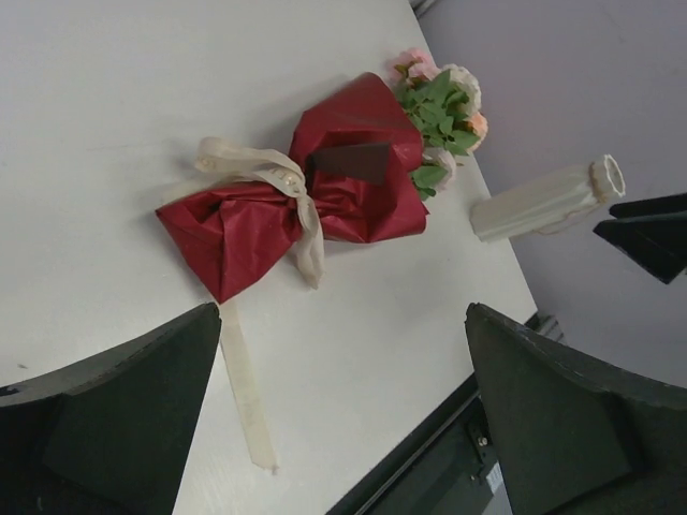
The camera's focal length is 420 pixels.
In the gripper's forward direction, the gap from the tips to the cream ribbon at (x=225, y=163) measures 10.6 in.
The arm's lateral step to align the jaws with the cream ribbon at (x=225, y=163) is 4.8 in to the left.
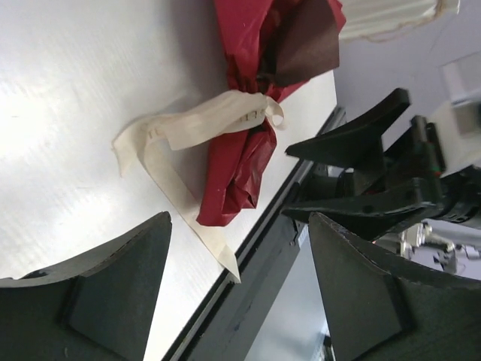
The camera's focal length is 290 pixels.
In the gripper's forward direction, the gap from the tips to the cream ribbon measures 6.0 in.
The arm's lateral step to align the jaws with the cream ribbon is 0.3 in to the left.
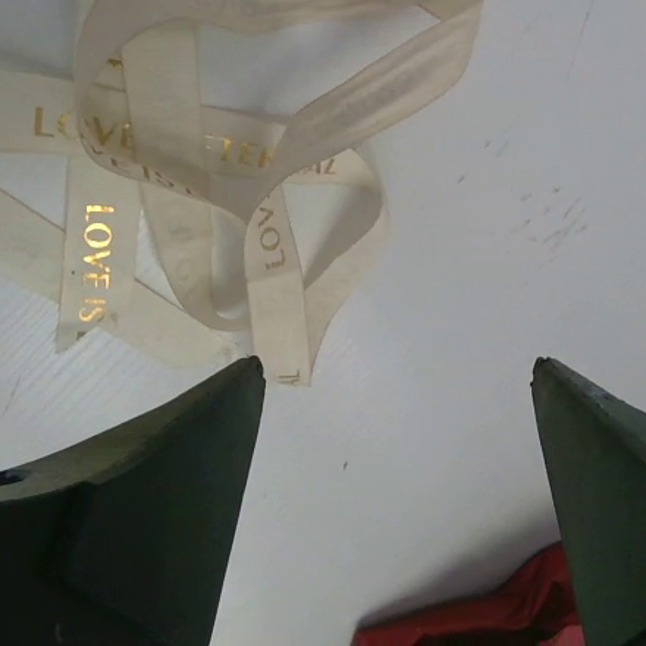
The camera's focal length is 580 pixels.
In the gripper's forward direction, the gap from the tips to the cream ribbon at (x=150, y=132) measures 3.9 in.
The arm's lateral step to align the jaws with the cream ribbon at (x=150, y=132) is 3.6 in to the left.
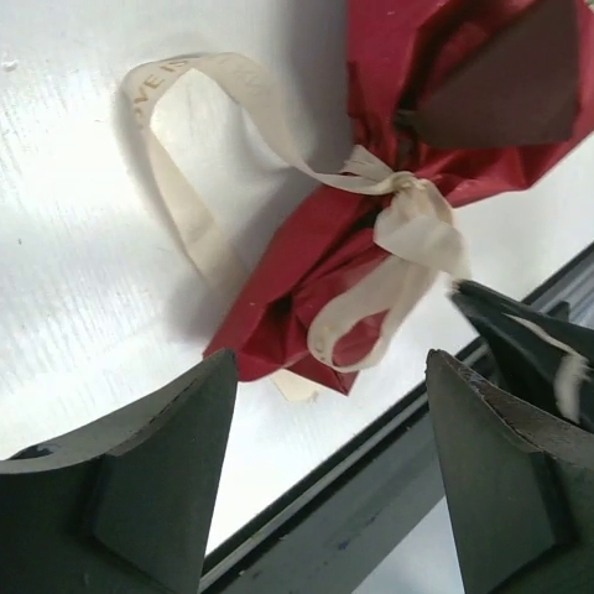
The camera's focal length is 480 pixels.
In the gripper's forward direction, the gap from the tips to the cream ribbon at (x=413, y=229) measures 4.3 in.
The arm's lateral step to align the jaws with the cream ribbon at (x=413, y=229) is 1.7 in to the right.
